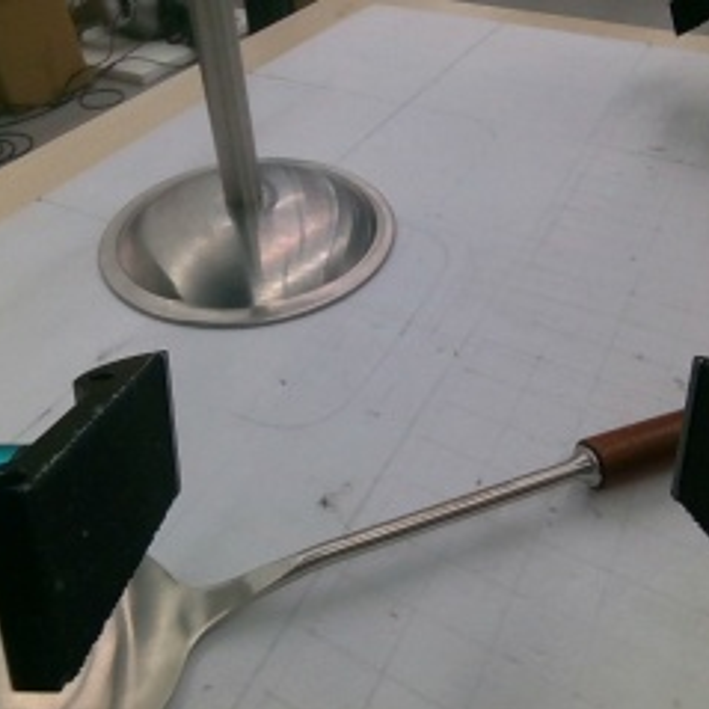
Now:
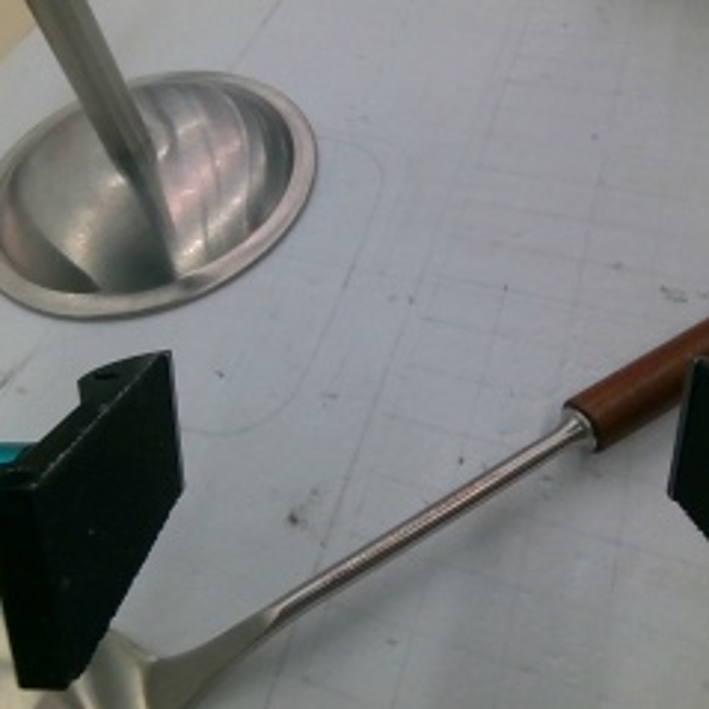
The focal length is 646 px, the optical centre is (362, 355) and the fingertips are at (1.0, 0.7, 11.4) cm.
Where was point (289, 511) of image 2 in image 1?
[322, 496]
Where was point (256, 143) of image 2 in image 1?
[345, 219]
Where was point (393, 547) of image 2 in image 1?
[408, 529]
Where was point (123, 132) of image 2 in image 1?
[242, 185]
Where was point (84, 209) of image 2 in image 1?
[199, 237]
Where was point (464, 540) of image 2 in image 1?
[472, 545]
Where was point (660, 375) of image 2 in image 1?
[663, 432]
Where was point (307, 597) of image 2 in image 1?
[325, 555]
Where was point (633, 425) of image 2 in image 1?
[634, 475]
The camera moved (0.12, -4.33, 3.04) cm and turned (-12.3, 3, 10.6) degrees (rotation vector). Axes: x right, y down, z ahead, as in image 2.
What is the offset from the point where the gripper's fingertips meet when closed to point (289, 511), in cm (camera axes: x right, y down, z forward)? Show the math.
In image 1: (322, 496)
Lens distortion: small
Without the rotation = (322, 496) rotated by (12.3, -3, -10.6) degrees = (303, 364)
Shift in y = 364 - 511 = -147 px
Pixels from centre = 364 - 355 = 9 px
Depth = (focal length * move down - pixels from centre * move ahead) / shift = (646 * (-4.33) - 9 * 3.04) / (-147) = (-2797.18 - 27.36) / (-147) = -2824.54 / (-147) = 19.2 cm
Right of the camera = (x - centre x) * depth / focal length = (289 - 362) * 19.2 / 646 = -2.2 cm
Down from the camera = (y - centre y) * depth / focal length = (511 - 355) * 19.2 / 646 = 4.6 cm
Offset = (right, down, depth) - fingertips = (-2.2, 4.6, 19.2) - (1.0, 0.7, 11.4) = (-3.2, 3.9, 7.8) cm
Between the fingers? no
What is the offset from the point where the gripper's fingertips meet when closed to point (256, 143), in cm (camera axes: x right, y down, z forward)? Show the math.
In image 1: (345, 219)
Lens distortion: small
Without the rotation = (345, 219) rotated by (12.3, -3, -10.6) degrees = (269, 74)
Shift in y = 74 - 143 = -69 px
Pixels from centre = 74 - 355 = -281 px
Depth = (focal length * move down - pixels from centre * move ahead) / shift = (646 * (-4.33) - (-281) * 3.04) / (-69) = (-2797.18 - (-854.24)) / (-69) = -1942.94 / (-69) = 28.2 cm
Right of the camera = (x - centre x) * depth / focal length = (256 - 362) * 28.2 / 646 = -4.6 cm
Down from the camera = (y - centre y) * depth / focal length = (143 - 355) * 28.2 / 646 = -9.3 cm
Offset = (right, down, depth) - fingertips = (-4.6, -9.3, 28.2) - (1.0, 0.7, 11.4) = (-5.6, -10.0, 16.8) cm
Between the fingers? no
